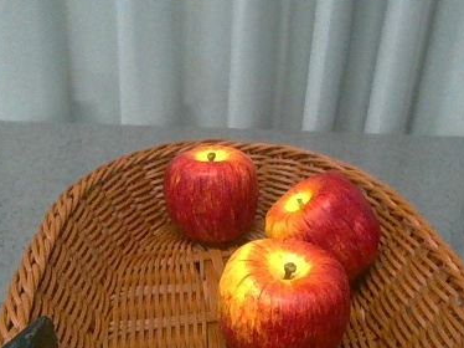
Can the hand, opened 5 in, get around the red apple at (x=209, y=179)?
Yes
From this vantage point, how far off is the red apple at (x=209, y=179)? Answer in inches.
13.4
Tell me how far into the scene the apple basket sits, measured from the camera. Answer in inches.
13.2
